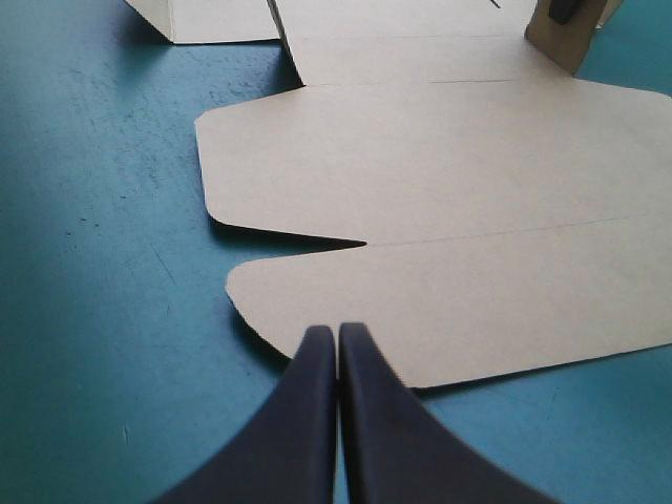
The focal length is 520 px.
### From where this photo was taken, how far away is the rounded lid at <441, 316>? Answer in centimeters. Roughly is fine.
32cm

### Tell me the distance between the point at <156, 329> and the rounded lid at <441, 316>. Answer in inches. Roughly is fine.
7in

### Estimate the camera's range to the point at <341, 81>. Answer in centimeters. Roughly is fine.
49cm

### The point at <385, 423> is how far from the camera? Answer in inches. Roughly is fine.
3in

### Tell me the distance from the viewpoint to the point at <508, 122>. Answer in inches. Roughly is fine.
19in

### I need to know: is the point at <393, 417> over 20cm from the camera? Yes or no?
no

